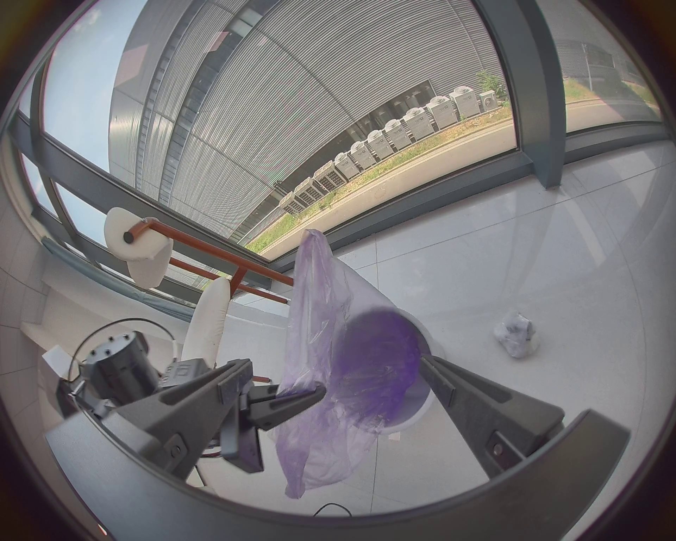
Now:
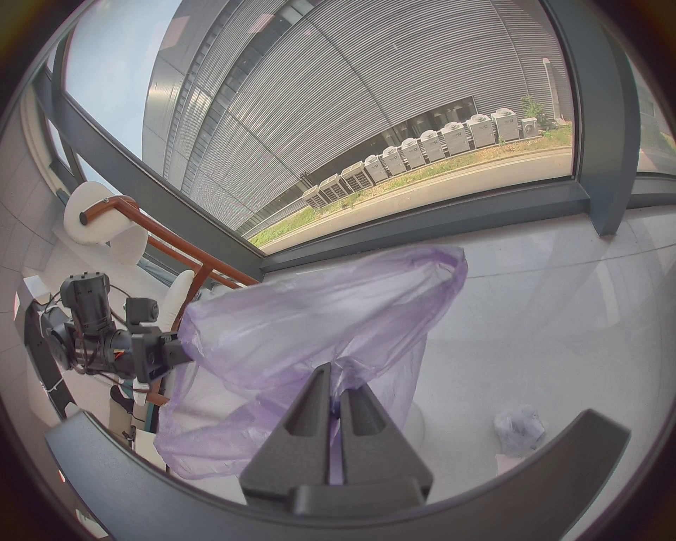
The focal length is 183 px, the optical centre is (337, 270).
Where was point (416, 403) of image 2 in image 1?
[434, 339]
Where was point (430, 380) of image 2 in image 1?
[438, 318]
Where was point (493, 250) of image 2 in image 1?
[462, 217]
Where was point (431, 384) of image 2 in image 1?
[440, 321]
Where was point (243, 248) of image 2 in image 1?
[248, 259]
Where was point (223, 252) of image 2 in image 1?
[230, 265]
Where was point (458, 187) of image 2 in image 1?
[428, 174]
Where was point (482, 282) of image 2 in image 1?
[459, 241]
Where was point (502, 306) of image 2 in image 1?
[477, 254]
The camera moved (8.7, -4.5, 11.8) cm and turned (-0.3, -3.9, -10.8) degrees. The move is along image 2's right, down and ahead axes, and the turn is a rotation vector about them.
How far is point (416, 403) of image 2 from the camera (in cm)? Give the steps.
In image 1: (434, 339)
Lens distortion: too large to triangulate
Estimated depth ~ 31.2 cm
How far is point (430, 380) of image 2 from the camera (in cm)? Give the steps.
In image 1: (438, 318)
Lens distortion: too large to triangulate
Estimated depth ~ 32.2 cm
